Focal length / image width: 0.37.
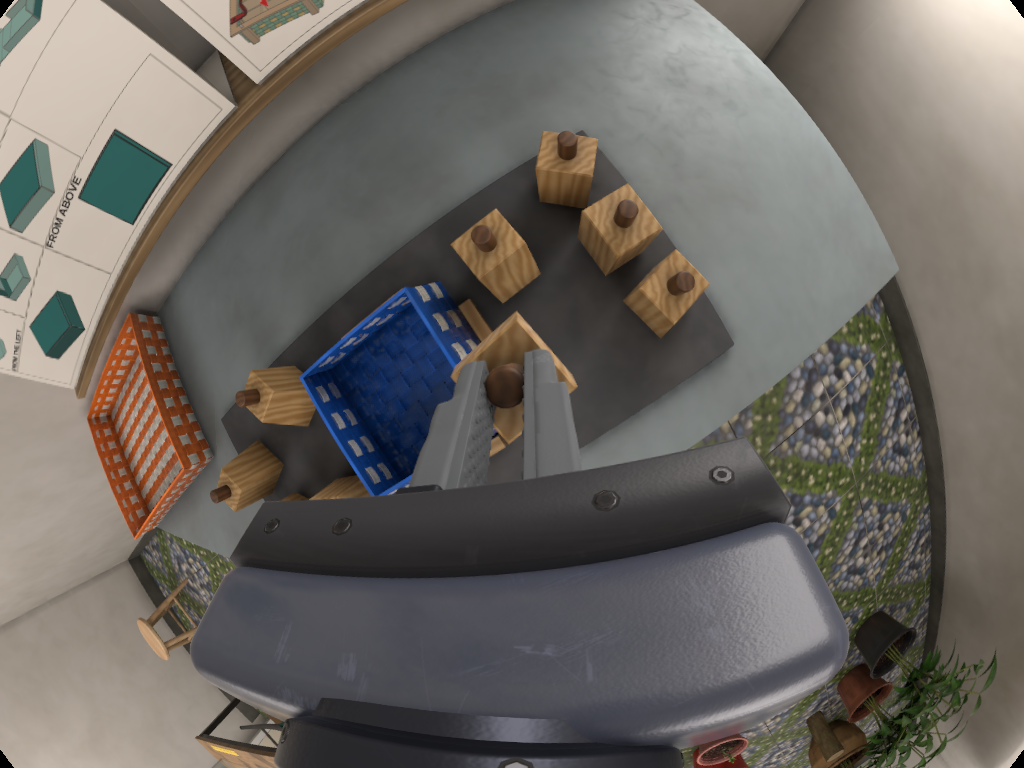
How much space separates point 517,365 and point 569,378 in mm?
24

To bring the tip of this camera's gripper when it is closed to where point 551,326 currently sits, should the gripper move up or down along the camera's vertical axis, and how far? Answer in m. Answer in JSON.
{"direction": "up", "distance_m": 0.053}

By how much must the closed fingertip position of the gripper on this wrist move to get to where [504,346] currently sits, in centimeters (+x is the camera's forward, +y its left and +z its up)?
(0.4, 0.2, 1.3)

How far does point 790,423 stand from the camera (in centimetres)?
104.3

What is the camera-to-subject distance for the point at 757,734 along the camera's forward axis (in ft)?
3.829

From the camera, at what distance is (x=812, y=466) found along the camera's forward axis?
41.04 inches

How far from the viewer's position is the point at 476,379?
0.138 metres

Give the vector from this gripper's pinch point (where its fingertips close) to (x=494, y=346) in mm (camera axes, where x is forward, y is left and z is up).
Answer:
(5, 7, 13)

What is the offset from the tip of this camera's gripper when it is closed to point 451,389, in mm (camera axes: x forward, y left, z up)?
(224, 60, -9)

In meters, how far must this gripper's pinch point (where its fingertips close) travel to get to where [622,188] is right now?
0.211

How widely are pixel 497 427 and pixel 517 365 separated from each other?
3.0 cm

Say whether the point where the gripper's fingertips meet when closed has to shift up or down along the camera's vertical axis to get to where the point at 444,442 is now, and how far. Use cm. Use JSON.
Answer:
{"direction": "down", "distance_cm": 2.0}

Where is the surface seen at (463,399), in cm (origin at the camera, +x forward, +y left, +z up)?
(12.6, 1.6, -0.5)

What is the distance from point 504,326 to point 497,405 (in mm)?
51

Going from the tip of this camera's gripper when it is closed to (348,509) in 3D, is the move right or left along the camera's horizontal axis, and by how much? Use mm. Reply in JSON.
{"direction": "left", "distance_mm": 33}

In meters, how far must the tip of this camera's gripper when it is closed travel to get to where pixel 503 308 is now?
0.225

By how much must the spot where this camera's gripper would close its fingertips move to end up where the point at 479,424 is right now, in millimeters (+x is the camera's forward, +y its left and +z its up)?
(-32, 10, -16)

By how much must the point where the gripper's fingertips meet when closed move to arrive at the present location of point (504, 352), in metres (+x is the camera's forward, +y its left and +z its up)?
(0.004, 0.002, 0.010)

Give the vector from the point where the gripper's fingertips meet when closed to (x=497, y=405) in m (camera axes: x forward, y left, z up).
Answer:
(-0.017, 0.005, -0.011)

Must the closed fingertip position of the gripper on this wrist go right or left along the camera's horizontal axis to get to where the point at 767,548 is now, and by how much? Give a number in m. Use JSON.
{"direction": "right", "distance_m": 0.037}
